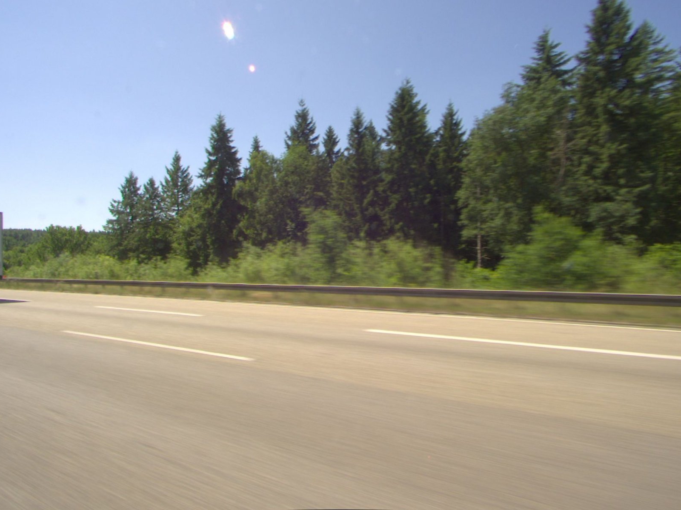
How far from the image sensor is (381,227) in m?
49.5

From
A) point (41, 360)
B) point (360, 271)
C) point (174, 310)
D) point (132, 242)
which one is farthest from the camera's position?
point (132, 242)

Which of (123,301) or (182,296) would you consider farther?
(182,296)

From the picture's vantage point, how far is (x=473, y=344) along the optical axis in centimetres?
828

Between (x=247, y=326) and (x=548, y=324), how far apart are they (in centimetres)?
808

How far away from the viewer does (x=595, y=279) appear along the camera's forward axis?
1777cm

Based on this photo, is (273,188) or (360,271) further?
(273,188)

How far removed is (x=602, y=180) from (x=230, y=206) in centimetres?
4977

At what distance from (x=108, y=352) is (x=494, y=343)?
7.37m

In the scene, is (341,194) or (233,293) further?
(341,194)

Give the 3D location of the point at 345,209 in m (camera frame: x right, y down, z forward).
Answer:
(0.53, -5.10, 48.56)

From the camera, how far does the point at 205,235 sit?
65.5 meters

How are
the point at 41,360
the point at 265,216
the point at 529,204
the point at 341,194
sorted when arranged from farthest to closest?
the point at 265,216 → the point at 341,194 → the point at 529,204 → the point at 41,360

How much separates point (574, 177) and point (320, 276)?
24580 mm

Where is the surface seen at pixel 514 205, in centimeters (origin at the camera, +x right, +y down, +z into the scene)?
(1461, -401, 3530)

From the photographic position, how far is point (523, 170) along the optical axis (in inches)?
1424

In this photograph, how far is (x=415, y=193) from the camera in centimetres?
4752

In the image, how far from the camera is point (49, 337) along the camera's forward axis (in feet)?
29.7

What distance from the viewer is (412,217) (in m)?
48.3

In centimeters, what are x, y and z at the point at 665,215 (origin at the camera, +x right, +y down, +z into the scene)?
(2866, -337, 3704)

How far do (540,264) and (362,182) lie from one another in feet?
118

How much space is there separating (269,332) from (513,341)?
539 cm

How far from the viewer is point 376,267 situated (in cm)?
2352
